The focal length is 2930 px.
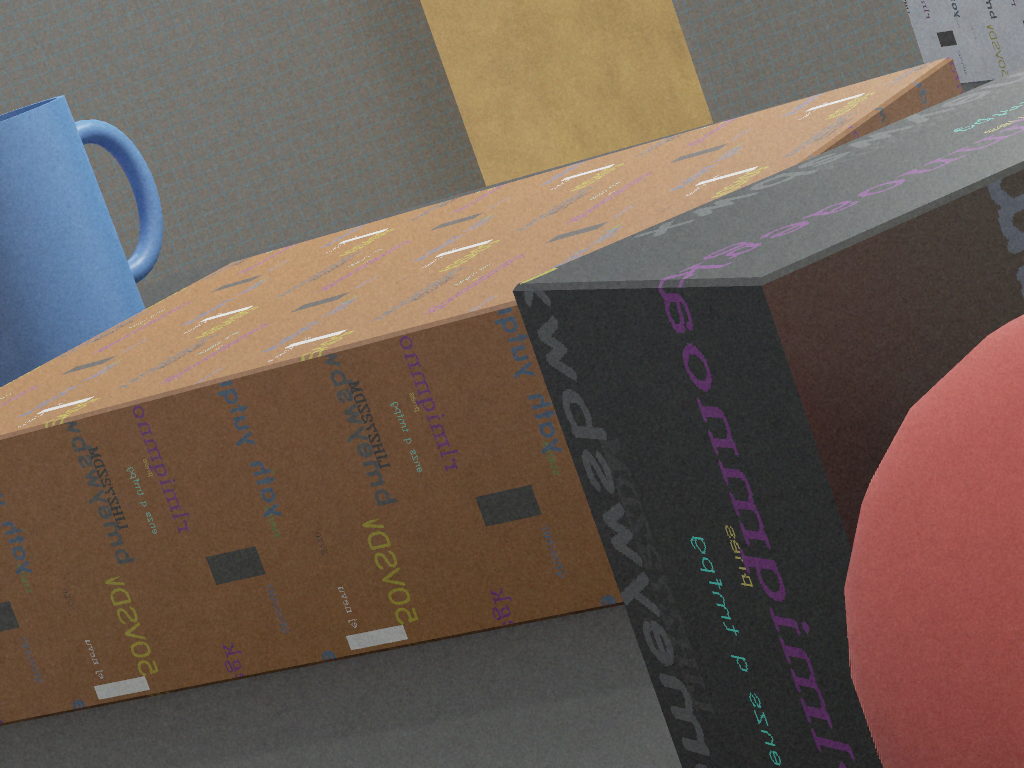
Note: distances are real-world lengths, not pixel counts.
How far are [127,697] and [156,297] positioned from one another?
28.50 inches

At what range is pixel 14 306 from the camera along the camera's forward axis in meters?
1.125

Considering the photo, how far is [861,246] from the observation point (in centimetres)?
35.3

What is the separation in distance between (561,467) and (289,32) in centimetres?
256.4

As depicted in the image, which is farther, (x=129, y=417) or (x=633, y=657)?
(x=129, y=417)

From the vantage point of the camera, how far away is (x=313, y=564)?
1.869 ft

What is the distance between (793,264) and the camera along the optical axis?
35.0cm

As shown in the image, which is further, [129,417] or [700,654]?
[129,417]

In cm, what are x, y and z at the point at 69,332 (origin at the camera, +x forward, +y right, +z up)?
(113.2, -17.1, 2.0)

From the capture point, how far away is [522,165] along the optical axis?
2.717 meters

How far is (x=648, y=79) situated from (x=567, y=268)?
2461mm

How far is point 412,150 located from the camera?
309.6 centimetres

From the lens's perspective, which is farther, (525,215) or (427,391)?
(525,215)

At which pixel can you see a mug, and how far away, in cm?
(65, 236), 113.3 cm

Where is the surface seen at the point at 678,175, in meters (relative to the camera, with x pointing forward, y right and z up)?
(0.620, 0.035, 0.044)

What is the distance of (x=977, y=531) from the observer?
289 millimetres

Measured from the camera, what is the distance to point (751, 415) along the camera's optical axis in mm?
363

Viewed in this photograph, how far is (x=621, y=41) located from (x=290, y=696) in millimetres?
2298
